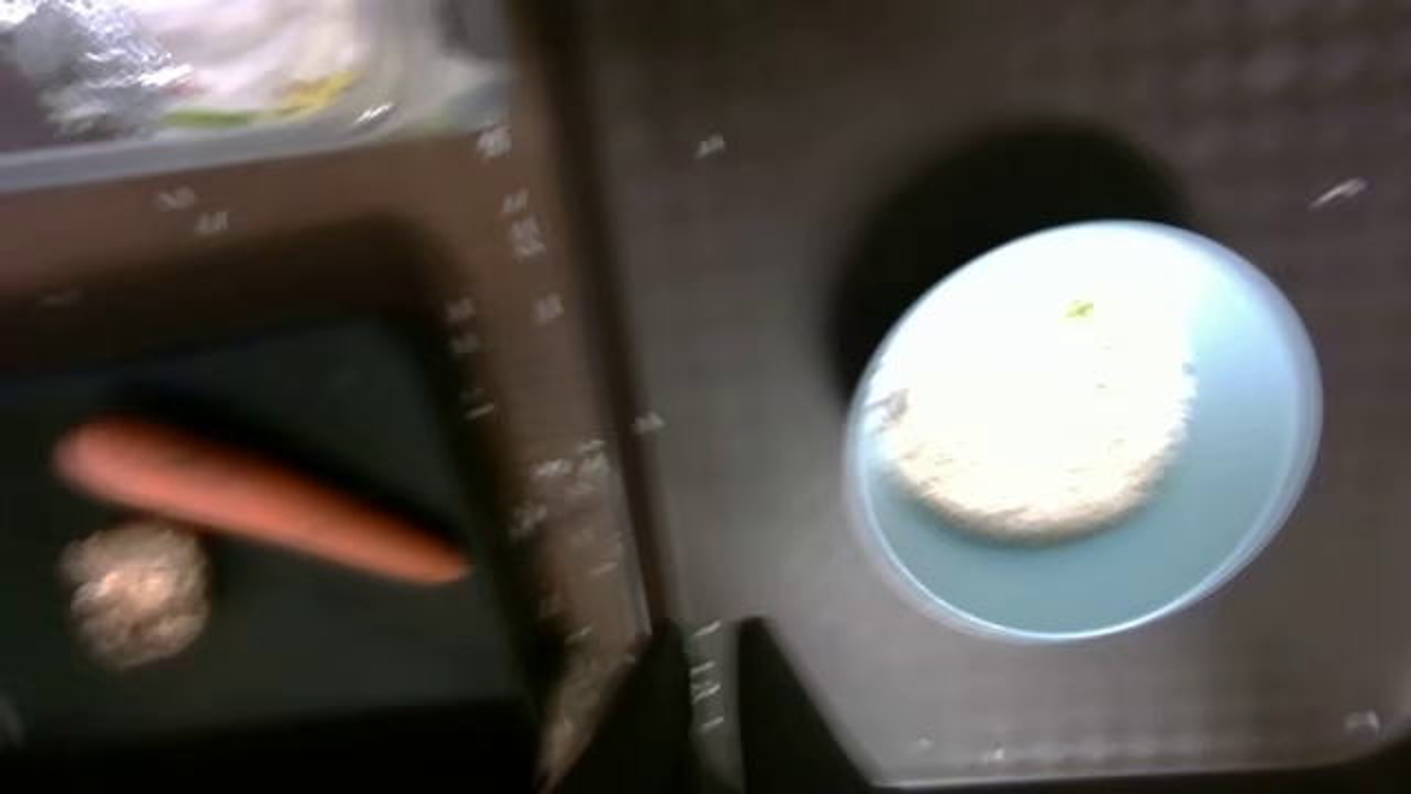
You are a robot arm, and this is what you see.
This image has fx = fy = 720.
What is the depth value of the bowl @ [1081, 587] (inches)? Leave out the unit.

9.7

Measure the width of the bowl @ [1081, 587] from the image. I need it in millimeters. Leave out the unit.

154

